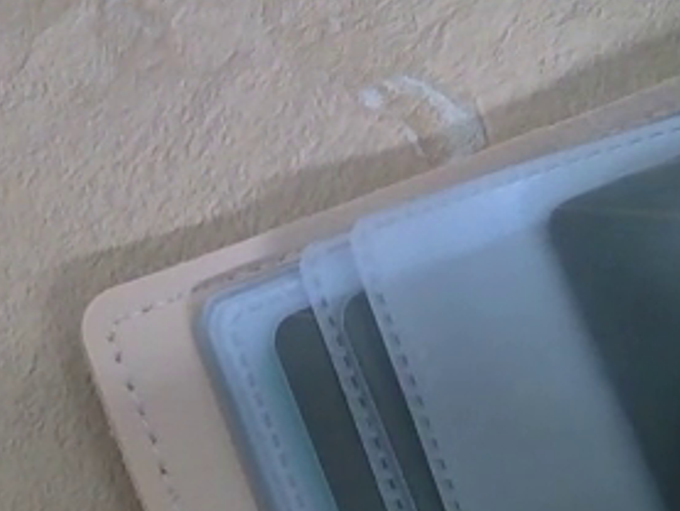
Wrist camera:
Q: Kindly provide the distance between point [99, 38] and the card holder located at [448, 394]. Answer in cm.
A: 6 cm
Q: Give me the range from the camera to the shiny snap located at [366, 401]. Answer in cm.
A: not in frame
